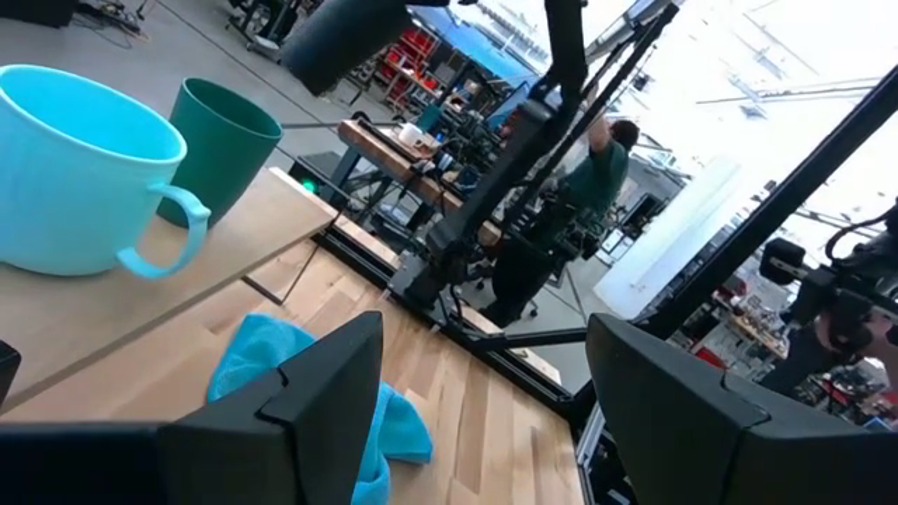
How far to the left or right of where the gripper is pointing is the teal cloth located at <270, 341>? 21.1 centimeters left
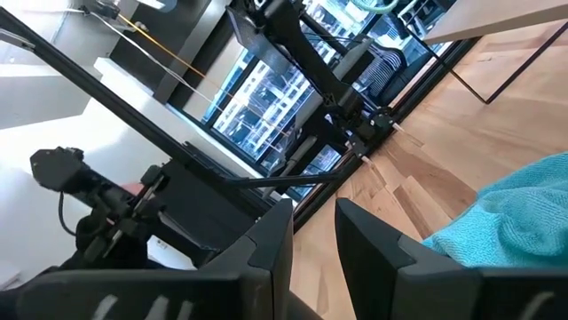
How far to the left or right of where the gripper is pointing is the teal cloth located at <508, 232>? 16.2 centimeters right
